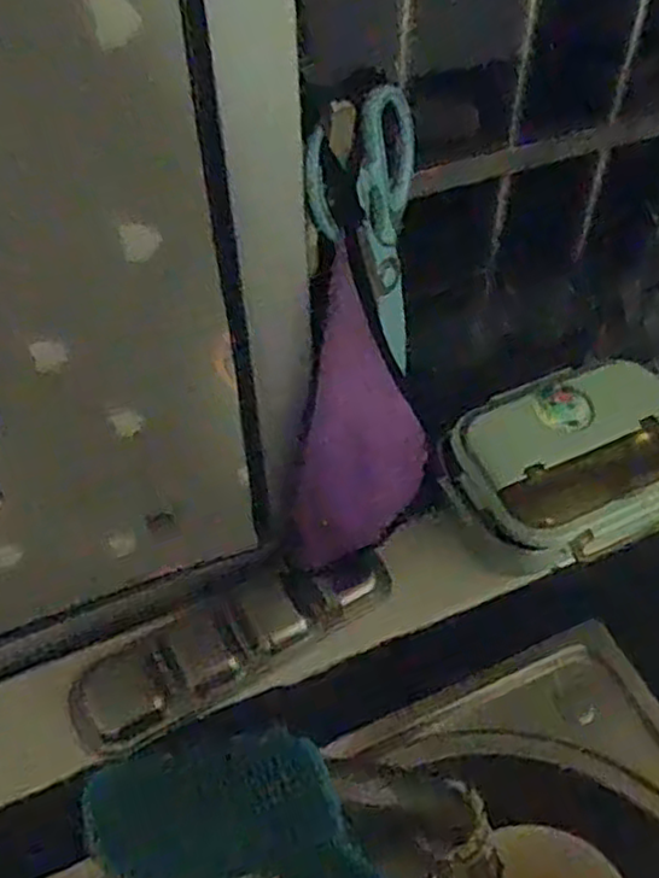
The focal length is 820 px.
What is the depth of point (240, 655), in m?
0.636
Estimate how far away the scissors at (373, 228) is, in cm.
50.2
